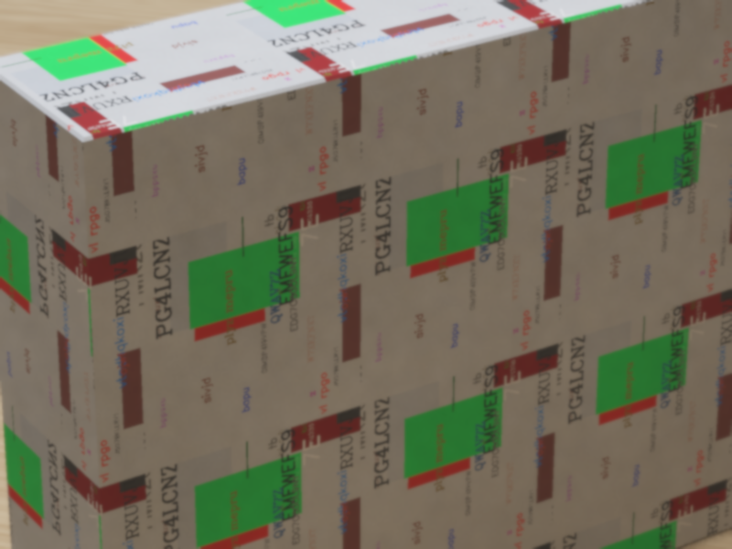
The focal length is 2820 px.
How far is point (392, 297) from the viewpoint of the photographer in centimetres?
72.5

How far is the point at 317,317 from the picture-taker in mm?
713

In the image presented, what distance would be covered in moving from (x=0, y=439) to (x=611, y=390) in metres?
0.21

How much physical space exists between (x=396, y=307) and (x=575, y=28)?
85mm

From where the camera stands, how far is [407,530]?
0.76 m

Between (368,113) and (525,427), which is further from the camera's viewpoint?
(525,427)

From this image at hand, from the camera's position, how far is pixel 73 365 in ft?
2.27

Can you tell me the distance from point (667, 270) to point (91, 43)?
177 millimetres

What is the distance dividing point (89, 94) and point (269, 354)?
83mm

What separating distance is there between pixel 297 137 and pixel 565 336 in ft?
0.38

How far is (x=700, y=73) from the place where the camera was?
29.64 inches

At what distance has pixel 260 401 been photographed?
0.71 metres

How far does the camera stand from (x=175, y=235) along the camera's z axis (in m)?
0.68

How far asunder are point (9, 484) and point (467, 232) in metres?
0.14

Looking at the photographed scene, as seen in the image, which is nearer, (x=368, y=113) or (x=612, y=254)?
(x=368, y=113)

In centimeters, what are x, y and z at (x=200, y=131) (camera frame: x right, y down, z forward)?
(-3.9, -3.4, 67.1)

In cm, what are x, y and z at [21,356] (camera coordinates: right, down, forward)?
(-8.8, 2.1, 71.9)

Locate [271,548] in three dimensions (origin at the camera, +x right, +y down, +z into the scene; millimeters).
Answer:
(-25, 72, 736)

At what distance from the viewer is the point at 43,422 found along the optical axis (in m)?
0.72

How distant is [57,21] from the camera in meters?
1.19
